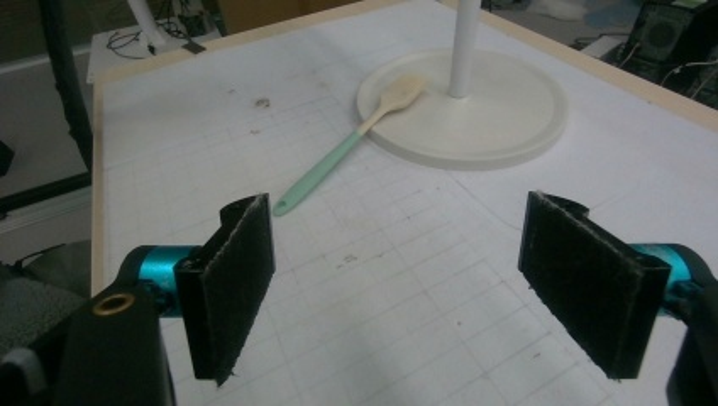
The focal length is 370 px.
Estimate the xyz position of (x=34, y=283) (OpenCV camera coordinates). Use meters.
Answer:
(-0.262, 0.065, 0.294)

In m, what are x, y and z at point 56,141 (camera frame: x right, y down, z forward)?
(-1.297, -0.262, 1.564)

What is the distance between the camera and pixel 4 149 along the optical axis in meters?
1.47

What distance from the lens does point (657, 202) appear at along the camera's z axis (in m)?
0.27

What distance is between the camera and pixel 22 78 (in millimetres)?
2025

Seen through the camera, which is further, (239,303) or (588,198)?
(588,198)

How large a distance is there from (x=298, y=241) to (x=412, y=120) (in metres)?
0.16

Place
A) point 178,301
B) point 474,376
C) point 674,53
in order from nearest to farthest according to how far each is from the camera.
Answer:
point 178,301 → point 474,376 → point 674,53

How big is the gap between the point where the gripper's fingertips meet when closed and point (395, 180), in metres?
0.20

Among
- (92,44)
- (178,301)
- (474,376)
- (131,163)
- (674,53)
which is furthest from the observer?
(92,44)

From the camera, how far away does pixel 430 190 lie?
299mm

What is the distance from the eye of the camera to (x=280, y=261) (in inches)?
10.32

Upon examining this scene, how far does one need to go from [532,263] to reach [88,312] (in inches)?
3.84

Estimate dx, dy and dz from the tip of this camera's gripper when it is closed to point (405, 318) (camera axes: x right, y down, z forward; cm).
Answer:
(1.9, 6.5, 11.3)

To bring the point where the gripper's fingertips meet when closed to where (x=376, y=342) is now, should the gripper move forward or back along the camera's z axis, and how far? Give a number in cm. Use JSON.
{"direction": "forward", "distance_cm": 10.4}

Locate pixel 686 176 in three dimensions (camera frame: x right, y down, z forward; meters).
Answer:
(0.259, -0.020, 0.289)

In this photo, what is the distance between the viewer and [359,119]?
0.38 metres

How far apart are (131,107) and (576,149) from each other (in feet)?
1.57

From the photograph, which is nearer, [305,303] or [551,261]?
[551,261]

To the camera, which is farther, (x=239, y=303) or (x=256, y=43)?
(x=256, y=43)

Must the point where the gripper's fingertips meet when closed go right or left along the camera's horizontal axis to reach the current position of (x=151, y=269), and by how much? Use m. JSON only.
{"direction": "left", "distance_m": 0.051}

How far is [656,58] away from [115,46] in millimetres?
2496

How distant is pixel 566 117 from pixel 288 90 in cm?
29.3

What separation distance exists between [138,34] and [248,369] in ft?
7.97

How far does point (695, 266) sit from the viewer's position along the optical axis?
0.07 meters

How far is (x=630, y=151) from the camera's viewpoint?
314 mm

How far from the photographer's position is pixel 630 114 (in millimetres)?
351
